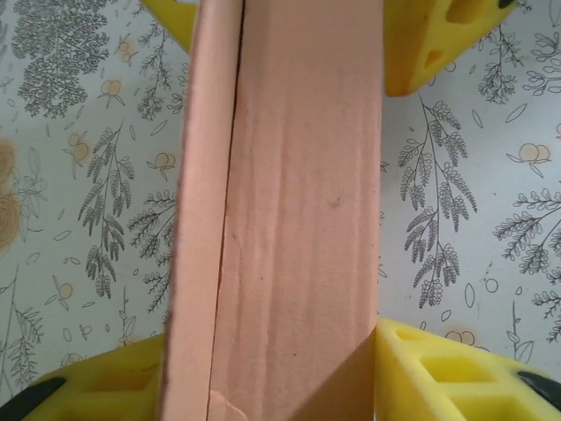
the strip near (289,220) further than 2 inches from cam
Write 1 for yes and 0 for no.
1

Along the viewing direction, how far away is the surface at (182,35)? Answer in inches.
3.6

Camera-wise, the surface at (176,292) or the surface at (507,232), which is closer?
surface at (176,292)

Which of these is closer to the viewer: the surface at (10,163) or the surface at (272,88)?
surface at (272,88)

